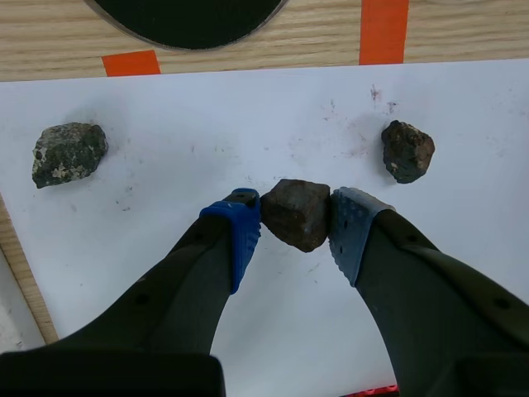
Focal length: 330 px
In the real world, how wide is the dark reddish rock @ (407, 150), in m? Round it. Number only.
0.02
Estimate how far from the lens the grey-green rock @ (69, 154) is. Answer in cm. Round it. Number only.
11
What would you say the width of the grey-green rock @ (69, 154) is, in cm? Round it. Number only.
3
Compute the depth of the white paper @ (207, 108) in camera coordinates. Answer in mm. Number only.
134
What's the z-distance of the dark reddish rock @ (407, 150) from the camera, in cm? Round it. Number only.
13
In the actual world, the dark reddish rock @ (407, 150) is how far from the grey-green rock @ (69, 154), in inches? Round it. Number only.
5
